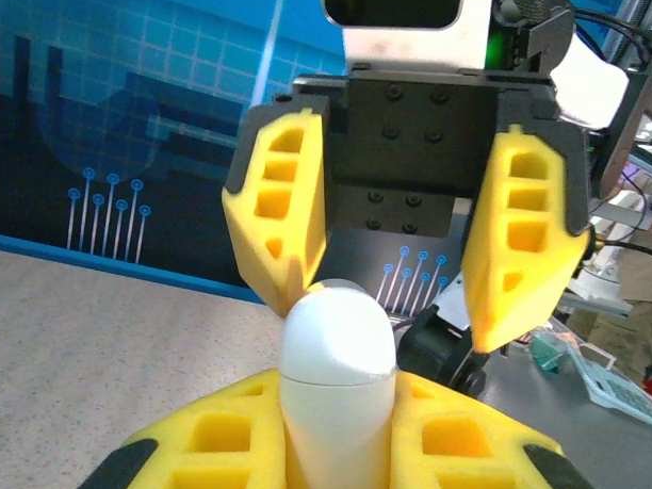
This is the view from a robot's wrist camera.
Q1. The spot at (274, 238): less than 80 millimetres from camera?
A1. no

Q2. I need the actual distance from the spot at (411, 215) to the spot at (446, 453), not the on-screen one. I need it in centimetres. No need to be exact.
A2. around 12 centimetres

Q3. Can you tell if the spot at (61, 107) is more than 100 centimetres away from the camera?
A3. no

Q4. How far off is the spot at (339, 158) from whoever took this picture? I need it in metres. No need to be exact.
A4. around 0.17 metres

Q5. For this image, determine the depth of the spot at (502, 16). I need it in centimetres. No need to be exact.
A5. around 22 centimetres

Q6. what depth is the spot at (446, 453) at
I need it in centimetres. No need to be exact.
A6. around 7 centimetres

